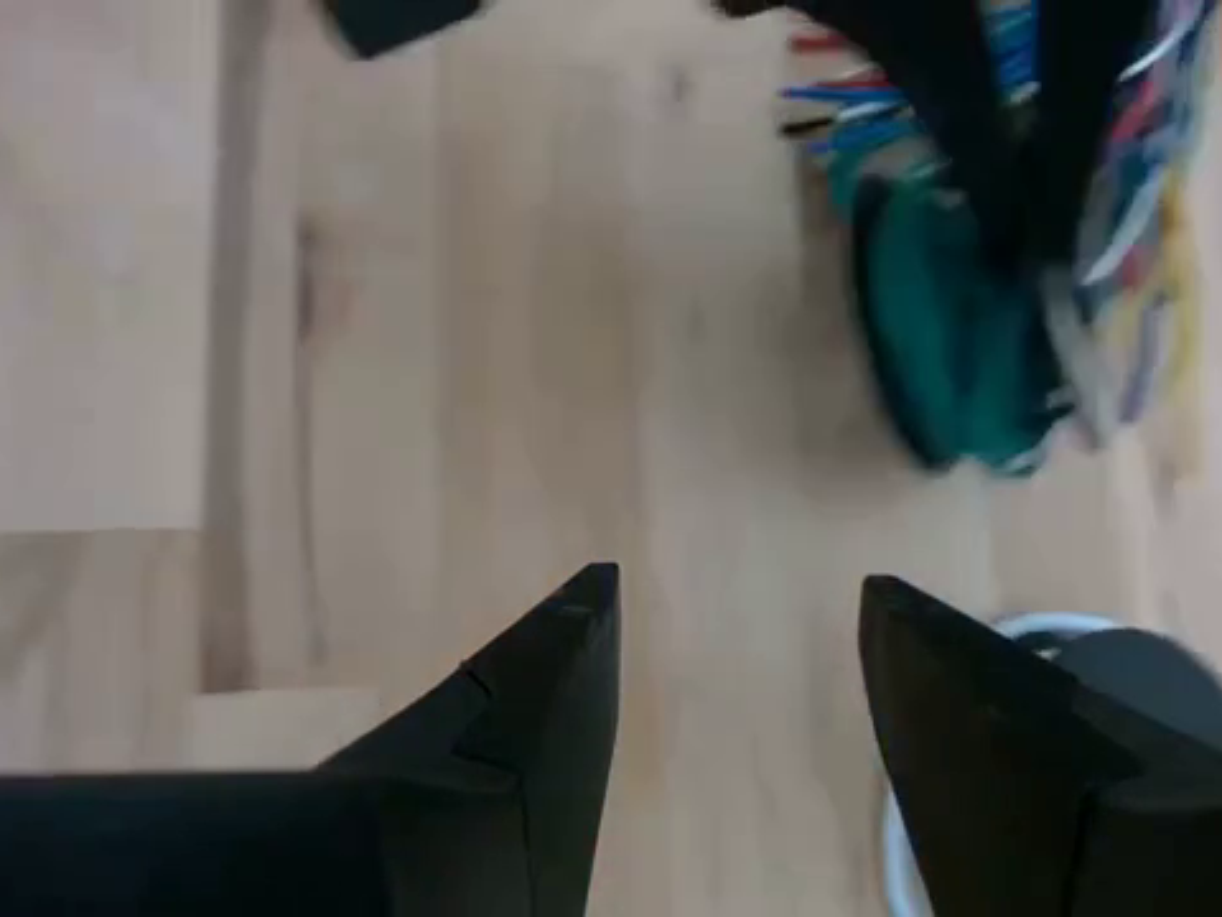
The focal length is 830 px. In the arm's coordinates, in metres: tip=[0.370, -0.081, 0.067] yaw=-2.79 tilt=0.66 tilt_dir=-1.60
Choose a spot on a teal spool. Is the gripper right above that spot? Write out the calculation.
Teal spool: pixel (945, 332)
Going straight down, the gripper lands at: (627, 627)
Offset right in the image: about 0.046 m
Offset up in the image: about 0.050 m
Image right, in the arm's axes = (cos(yaw), sin(yaw)) = (cos(-2.79), sin(-2.79)) = (-0.939, -0.344)
Image up, in the arm's axes = (-sin(yaw), cos(yaw)) = (0.344, -0.939)
Move = offset right * image right + offset up * image up = 0.046 * (-0.939, -0.344) + 0.050 * (0.344, -0.939) = (-0.026, -0.063) m
Target = tip + move = (0.370, -0.081) + (-0.026, -0.063) = (0.344, -0.144) m
Distance to move = sqrt((-0.026)^2 + (-0.063)^2) = 0.068 m
Lined up (within 0.02 m)? 0.068 >= 0.02, so no
